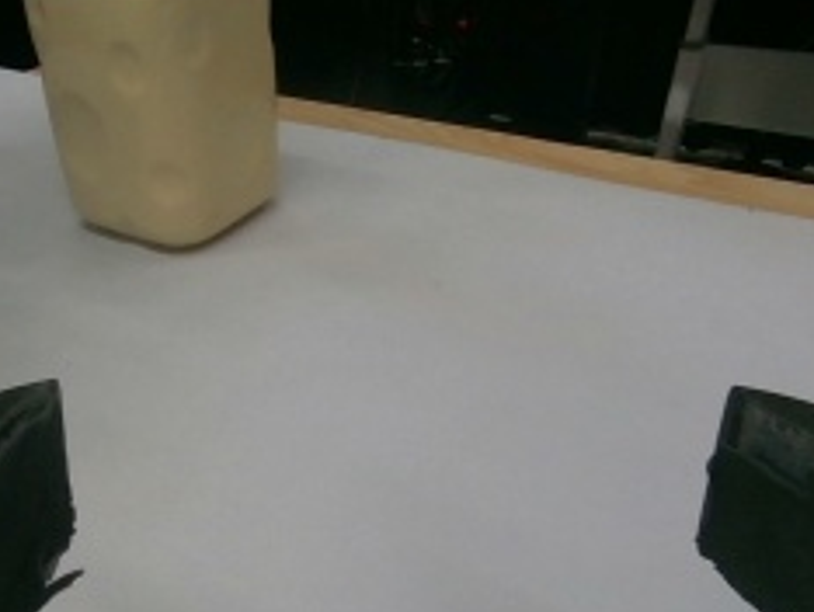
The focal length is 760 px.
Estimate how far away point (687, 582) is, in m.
0.192
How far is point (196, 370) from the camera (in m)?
0.273
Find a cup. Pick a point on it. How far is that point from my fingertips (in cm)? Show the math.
Where the fingertips would meet: at (368, 439), depth: about 11.2 cm
Cup: at (165, 106), depth: about 29.8 cm
Ahead = object depth - fingertip depth = 29.8 - 11.2 = 18.6 cm
Right of the fingertips: about -6.5 cm
Down from the fingertips: about -11.8 cm
Total distance = sqrt(ahead^2 + right^2 + down^2) = sqrt(18.6^2 + (-6.5)^2 + (-11.8)^2) = 23.0 cm
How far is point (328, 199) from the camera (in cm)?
38.2
